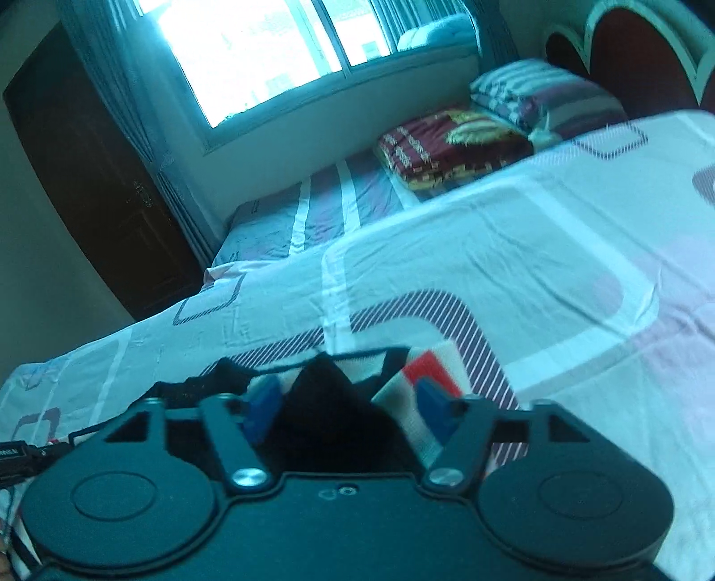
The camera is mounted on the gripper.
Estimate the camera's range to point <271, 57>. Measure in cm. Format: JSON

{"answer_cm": 148}

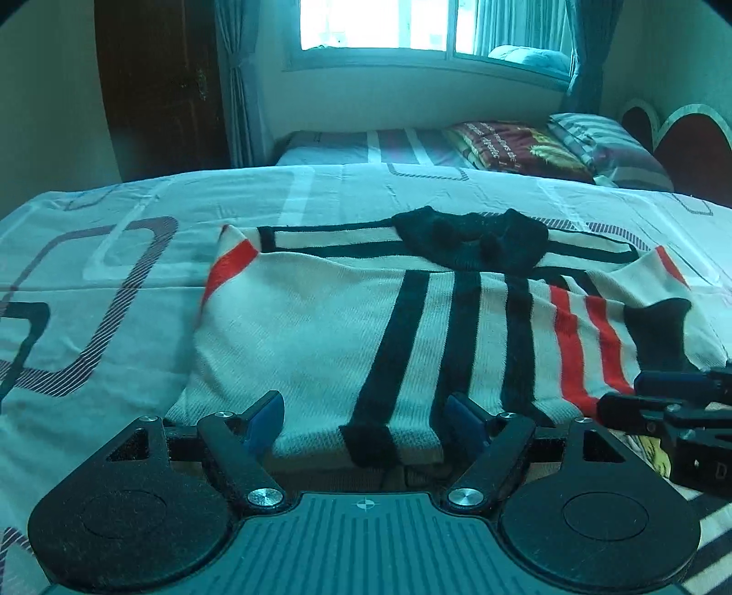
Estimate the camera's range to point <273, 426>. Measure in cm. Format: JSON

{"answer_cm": 13}

